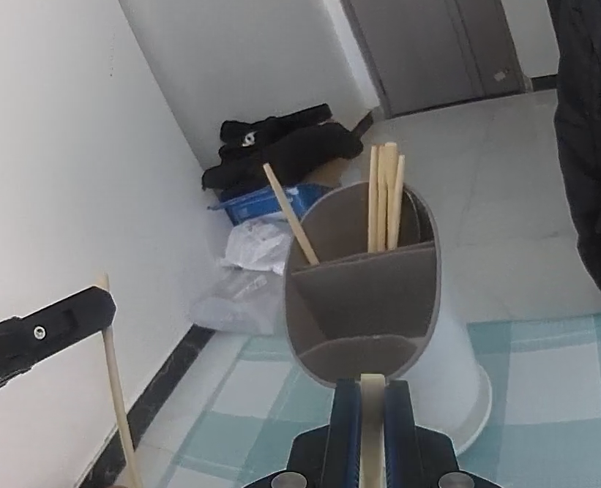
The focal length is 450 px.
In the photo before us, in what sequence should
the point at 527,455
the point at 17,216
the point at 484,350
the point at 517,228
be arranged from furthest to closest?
the point at 517,228 → the point at 17,216 → the point at 484,350 → the point at 527,455

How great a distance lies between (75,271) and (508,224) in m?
1.194

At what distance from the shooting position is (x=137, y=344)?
119.3 centimetres

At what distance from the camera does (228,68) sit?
1.654 metres

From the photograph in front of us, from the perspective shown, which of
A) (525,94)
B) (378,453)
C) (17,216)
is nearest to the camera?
(378,453)

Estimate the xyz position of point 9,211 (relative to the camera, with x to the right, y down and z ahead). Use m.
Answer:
(-0.711, -0.091, 0.932)

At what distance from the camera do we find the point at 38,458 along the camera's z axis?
87.9 cm

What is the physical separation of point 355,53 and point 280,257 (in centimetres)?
165.0

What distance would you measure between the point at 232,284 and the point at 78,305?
3.867 feet

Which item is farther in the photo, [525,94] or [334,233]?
[525,94]

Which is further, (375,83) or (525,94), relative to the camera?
(375,83)

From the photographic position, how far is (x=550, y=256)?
1006 mm

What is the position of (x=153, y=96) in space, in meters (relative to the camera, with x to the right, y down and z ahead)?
(-0.471, -0.462, 1.316)

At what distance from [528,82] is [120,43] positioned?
1.995m

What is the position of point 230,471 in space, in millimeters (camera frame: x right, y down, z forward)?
(-68, 197, 360)

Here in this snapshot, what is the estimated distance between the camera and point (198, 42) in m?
1.527

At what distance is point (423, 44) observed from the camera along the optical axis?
7.460 feet

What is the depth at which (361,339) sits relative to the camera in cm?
26.7

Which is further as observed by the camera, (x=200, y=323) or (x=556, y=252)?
(x=200, y=323)

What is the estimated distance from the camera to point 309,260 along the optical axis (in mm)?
313

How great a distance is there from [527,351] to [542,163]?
4.319 ft

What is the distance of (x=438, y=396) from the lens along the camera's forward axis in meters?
0.255

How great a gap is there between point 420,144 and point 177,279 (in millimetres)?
1290
